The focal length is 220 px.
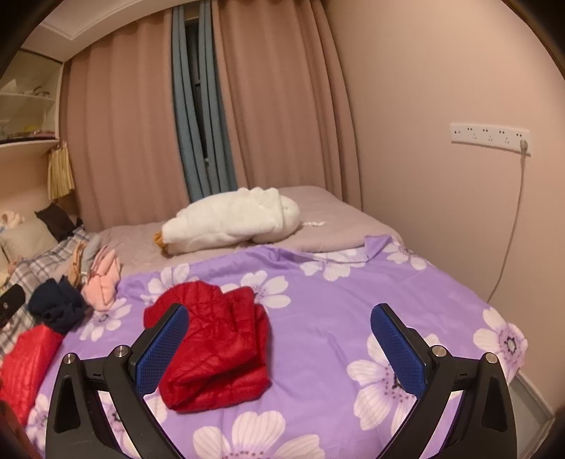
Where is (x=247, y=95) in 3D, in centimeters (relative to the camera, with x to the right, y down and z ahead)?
(-22.7, -96.3, 118.7)

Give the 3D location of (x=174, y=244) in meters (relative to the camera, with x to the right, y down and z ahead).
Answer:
(-0.434, 0.012, 0.803)

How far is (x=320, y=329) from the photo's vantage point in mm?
451

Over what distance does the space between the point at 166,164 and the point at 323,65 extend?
1321 mm

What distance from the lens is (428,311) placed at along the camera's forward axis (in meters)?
0.406

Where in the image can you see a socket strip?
[489,136]

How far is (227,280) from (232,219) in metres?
0.213

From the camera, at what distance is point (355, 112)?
1.339m

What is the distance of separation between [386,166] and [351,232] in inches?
29.09

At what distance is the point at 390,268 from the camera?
0.595 metres

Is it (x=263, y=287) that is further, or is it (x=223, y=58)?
(x=223, y=58)

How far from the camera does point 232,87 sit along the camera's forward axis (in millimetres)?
1161

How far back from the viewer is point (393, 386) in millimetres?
280

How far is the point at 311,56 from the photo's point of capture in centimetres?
114.9

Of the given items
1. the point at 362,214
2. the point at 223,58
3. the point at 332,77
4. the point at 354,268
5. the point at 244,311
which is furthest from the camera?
the point at 332,77

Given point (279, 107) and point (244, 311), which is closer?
point (244, 311)

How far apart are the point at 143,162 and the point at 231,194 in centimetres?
93.5

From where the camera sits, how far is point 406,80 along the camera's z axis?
0.744 meters
